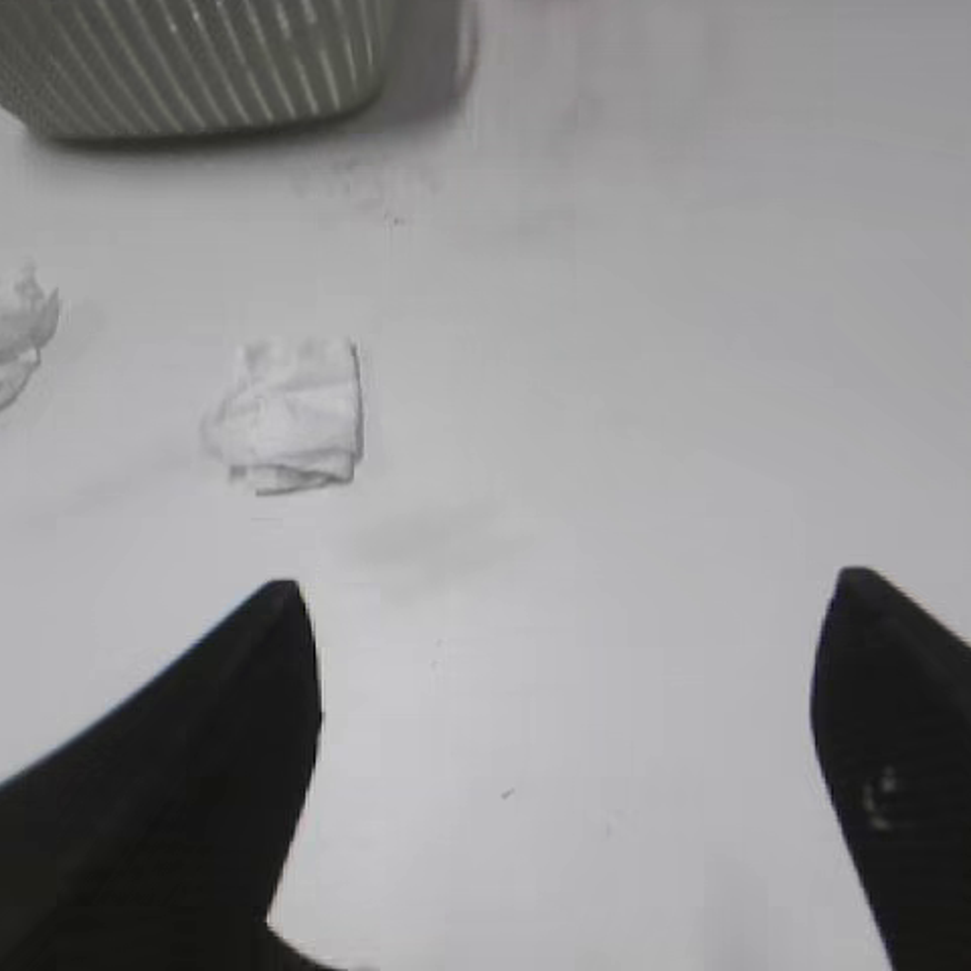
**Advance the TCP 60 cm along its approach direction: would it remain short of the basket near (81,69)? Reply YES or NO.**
NO

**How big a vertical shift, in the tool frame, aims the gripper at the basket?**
up: 4.5 cm

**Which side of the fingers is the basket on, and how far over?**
left: 19.5 cm

